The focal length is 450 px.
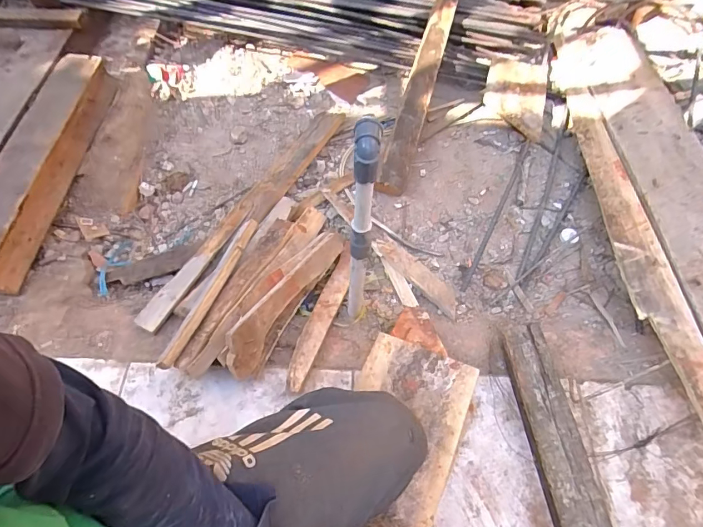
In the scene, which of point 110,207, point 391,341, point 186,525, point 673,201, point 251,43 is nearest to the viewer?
point 186,525

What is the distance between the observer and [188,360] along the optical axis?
73.7cm

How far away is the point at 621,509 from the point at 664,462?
0.377 feet

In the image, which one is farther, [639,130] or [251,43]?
[251,43]

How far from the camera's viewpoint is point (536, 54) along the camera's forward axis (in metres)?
1.318

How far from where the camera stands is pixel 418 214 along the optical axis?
105.8cm

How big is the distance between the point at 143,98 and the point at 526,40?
1.095 metres

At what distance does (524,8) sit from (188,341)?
4.315 ft

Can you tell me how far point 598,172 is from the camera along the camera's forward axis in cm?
101.3

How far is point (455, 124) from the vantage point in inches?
47.59

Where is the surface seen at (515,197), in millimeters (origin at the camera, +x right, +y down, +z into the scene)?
(398, -162, 1081)

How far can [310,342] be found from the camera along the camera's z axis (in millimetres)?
811

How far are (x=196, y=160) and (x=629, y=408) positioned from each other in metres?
1.092

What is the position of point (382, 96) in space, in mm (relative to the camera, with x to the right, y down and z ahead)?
(89, -471, 1255)

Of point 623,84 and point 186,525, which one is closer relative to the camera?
point 186,525

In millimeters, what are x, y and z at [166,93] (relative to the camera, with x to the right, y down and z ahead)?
(-511, -469, 1229)

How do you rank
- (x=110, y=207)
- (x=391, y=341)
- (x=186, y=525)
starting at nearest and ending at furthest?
(x=186, y=525) → (x=391, y=341) → (x=110, y=207)

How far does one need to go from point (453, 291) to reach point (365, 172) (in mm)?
509

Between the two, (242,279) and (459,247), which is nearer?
(242,279)

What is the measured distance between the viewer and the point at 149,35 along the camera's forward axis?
4.323ft

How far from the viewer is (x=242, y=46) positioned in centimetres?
134.0

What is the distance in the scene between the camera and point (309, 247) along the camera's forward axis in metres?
0.905

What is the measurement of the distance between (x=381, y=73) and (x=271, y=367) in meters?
0.921
